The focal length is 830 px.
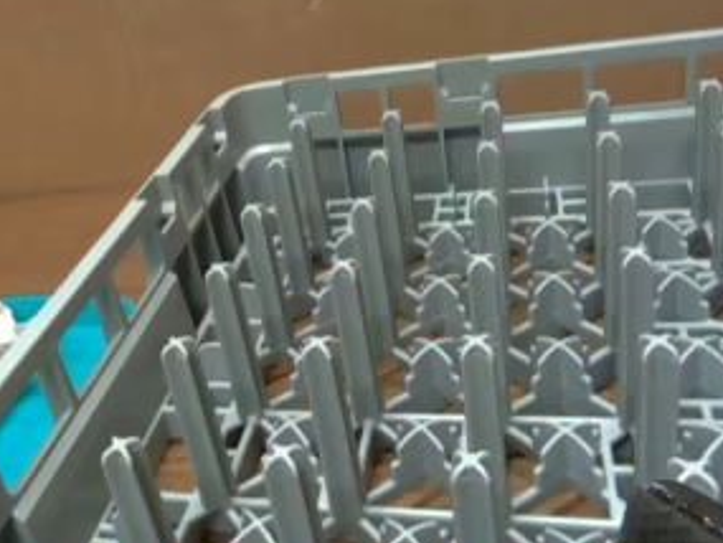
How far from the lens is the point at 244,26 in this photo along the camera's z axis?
58.4cm

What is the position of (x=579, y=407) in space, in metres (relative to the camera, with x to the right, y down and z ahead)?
(0.085, 0.053, 0.349)

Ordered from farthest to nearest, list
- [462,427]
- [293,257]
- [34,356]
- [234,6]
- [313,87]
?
[234,6] → [313,87] → [293,257] → [462,427] → [34,356]

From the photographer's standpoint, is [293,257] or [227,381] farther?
[293,257]

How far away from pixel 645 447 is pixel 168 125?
45.3cm

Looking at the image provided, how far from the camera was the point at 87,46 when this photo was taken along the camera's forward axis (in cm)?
60.7

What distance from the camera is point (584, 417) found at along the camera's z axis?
34.5cm

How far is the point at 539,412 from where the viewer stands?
0.357 m

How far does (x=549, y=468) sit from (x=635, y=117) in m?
0.207

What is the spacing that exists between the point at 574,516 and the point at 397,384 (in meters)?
0.112

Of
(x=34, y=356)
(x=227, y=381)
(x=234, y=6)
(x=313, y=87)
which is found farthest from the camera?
(x=234, y=6)

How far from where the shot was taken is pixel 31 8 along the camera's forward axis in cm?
59.7

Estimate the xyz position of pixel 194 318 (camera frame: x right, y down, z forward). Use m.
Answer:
(-0.087, 0.024, 0.417)

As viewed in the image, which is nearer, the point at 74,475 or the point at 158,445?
the point at 74,475

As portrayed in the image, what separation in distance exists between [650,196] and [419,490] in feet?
0.722

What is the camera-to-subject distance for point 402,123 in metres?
0.508

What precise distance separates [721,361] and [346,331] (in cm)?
14.8

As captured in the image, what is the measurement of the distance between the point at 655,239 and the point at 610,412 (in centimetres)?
12.7

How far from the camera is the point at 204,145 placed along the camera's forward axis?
44.5cm

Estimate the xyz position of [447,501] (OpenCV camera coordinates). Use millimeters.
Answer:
(31, 87, 328)

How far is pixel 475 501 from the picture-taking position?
0.233 m

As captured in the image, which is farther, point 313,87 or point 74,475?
point 313,87

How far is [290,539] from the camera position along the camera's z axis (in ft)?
0.843
